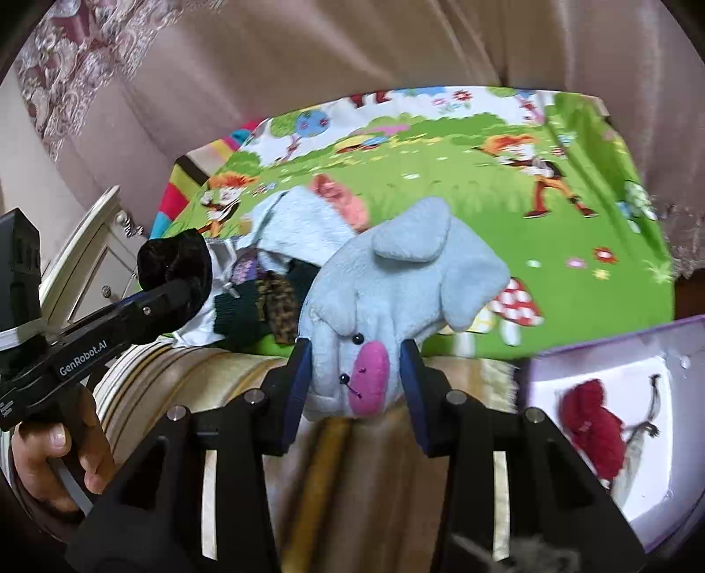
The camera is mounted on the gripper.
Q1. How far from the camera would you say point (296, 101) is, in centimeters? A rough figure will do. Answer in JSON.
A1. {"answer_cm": 61}

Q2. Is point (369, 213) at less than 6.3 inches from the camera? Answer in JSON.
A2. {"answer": false}

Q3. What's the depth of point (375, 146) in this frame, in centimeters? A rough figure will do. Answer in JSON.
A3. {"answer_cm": 51}

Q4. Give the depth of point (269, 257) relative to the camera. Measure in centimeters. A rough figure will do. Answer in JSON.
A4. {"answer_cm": 31}

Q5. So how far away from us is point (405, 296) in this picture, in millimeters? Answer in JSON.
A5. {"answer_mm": 123}

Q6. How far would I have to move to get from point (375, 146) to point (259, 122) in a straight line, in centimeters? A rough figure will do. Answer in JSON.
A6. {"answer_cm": 40}

